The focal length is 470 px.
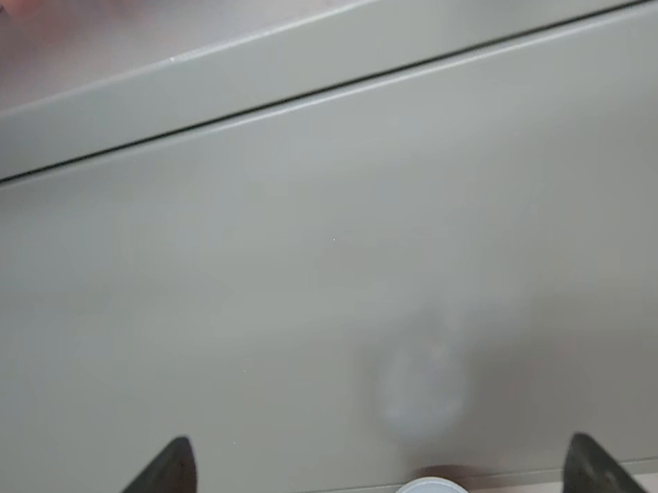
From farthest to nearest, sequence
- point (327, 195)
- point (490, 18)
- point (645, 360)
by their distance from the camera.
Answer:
1. point (645, 360)
2. point (327, 195)
3. point (490, 18)

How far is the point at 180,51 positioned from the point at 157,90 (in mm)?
13

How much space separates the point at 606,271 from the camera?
0.597ft

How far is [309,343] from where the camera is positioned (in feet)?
0.770

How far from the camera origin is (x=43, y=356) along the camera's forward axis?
10.16 inches

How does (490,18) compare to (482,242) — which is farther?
(482,242)

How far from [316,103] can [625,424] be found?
0.272m

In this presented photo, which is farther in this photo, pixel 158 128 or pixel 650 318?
pixel 650 318

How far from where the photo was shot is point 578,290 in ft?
0.630

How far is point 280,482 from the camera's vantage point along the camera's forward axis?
37.6 centimetres

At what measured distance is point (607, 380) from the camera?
0.798 feet

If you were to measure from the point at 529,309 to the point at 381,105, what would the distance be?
0.395ft

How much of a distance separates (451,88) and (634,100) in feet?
0.181

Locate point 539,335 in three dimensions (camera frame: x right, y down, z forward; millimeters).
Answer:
(101, 39, 218)

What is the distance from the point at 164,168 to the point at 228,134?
27mm

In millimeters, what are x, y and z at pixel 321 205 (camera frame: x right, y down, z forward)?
(-2, -14, 168)

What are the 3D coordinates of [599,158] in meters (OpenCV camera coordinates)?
(0.089, -0.027, 0.143)

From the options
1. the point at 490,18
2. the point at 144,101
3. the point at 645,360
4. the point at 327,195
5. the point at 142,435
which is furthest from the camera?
the point at 142,435

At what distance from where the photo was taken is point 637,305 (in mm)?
196

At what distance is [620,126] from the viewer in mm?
133

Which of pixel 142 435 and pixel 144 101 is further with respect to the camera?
pixel 142 435

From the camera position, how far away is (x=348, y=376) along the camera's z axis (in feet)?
0.841
